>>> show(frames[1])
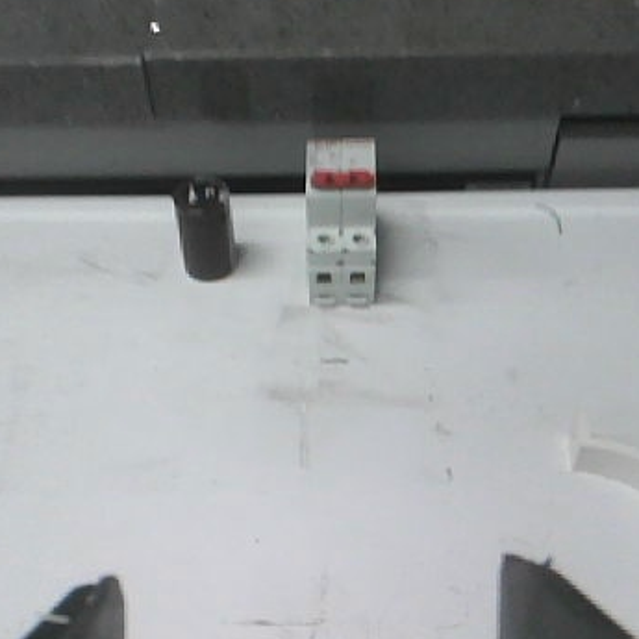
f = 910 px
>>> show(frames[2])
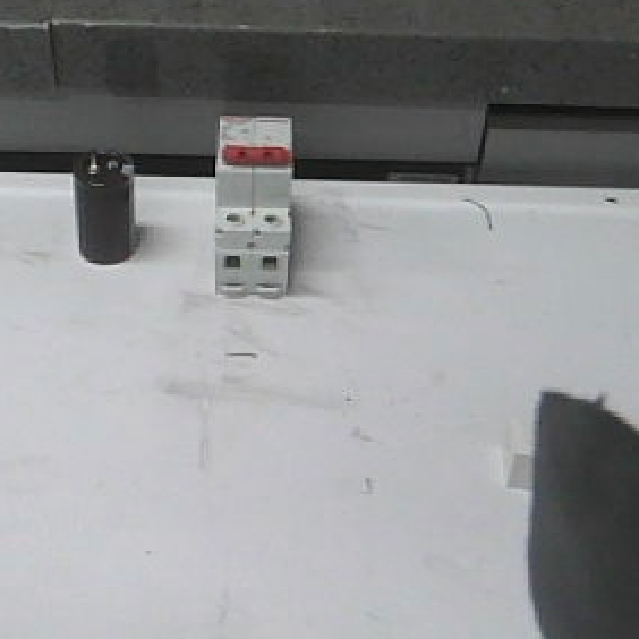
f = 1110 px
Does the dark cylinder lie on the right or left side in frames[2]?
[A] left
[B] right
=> [A]
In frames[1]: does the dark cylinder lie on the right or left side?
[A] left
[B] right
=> [A]
